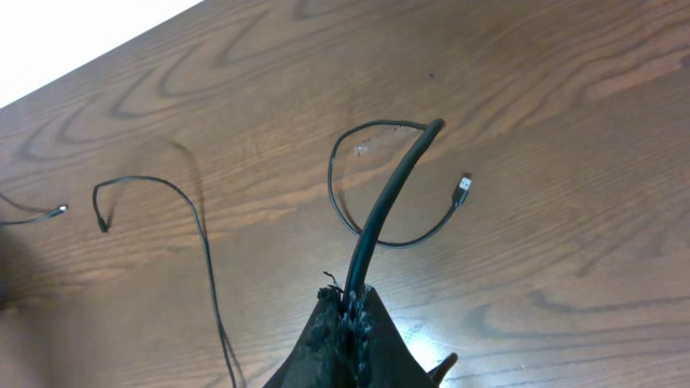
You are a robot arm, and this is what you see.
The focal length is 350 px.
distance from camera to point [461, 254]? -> 16.2 inches
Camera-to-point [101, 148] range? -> 21.8 inches
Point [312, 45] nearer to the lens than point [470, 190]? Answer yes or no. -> no
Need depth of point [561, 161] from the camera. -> 15.5 inches
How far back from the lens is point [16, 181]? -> 23.3 inches
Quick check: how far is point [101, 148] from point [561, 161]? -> 25.7 inches
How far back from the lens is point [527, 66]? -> 16.2 inches
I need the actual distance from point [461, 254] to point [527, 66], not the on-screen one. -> 9.3 inches
